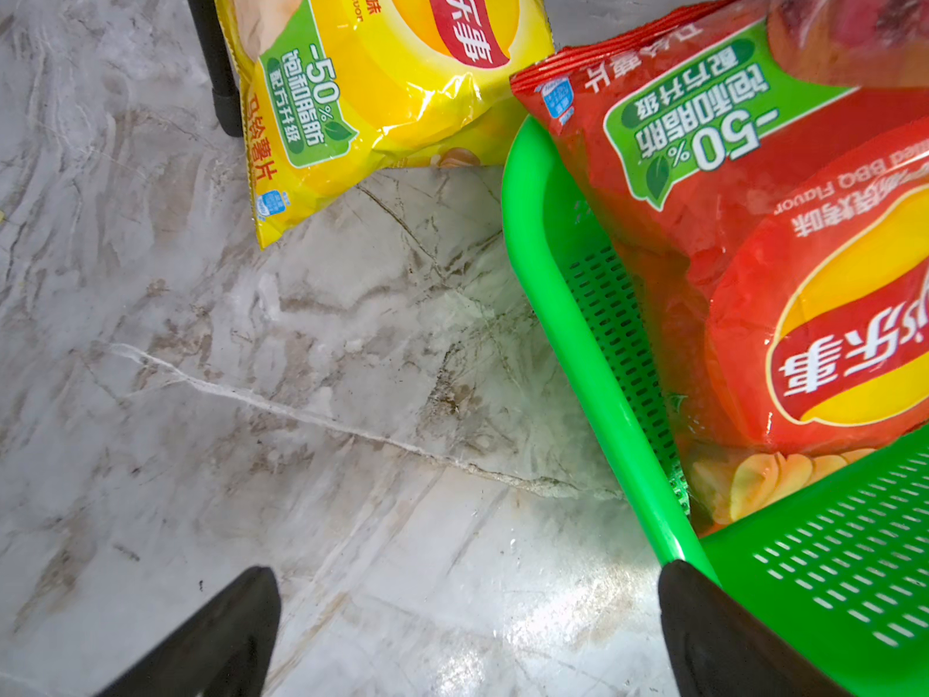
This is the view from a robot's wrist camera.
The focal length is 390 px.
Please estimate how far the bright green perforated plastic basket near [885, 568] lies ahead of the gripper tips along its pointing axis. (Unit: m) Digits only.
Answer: 0.057
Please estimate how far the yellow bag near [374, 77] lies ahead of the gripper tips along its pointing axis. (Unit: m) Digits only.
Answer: 0.158
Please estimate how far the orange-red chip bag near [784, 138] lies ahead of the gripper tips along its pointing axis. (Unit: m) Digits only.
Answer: 0.090
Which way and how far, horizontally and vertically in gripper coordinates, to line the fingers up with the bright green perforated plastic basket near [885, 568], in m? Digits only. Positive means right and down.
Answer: [+0.190, +0.072]
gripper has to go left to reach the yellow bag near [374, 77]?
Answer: yep
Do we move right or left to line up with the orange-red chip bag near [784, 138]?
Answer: right
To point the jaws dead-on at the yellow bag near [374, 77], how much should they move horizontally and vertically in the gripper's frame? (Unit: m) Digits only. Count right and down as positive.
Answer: [-0.043, -0.115]
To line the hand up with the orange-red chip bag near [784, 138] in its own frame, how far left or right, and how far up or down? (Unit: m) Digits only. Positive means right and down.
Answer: [+0.109, -0.090]
